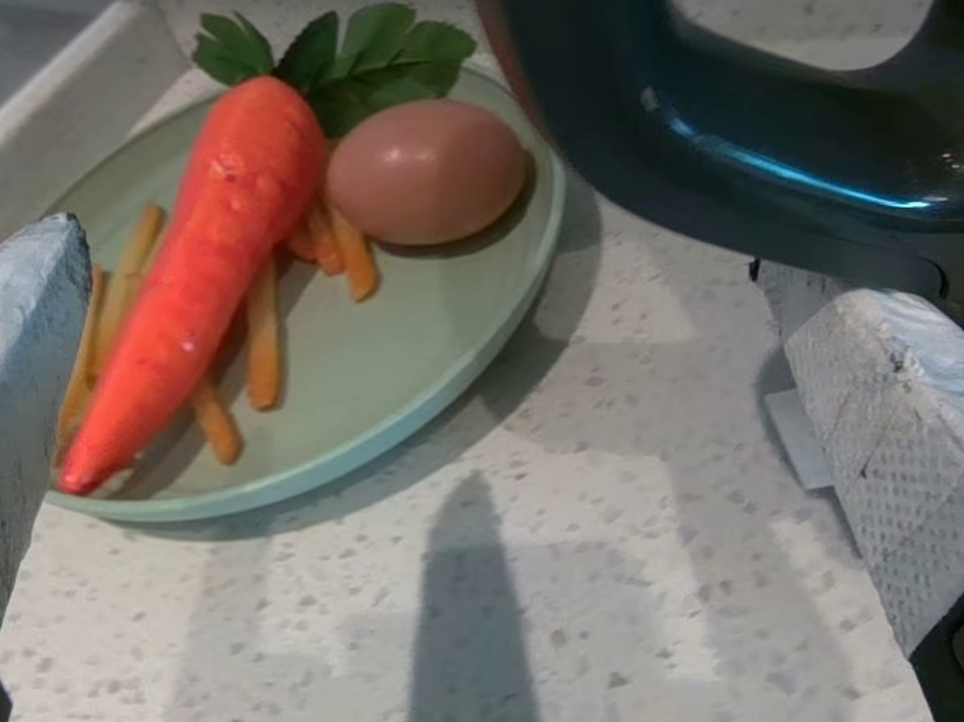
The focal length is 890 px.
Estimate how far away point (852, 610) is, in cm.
16.5
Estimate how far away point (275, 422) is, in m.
0.253
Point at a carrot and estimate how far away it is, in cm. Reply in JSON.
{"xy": [213, 249], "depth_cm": 26.5}
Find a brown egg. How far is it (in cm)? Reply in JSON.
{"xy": [426, 171], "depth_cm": 26.5}
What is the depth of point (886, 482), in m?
0.099
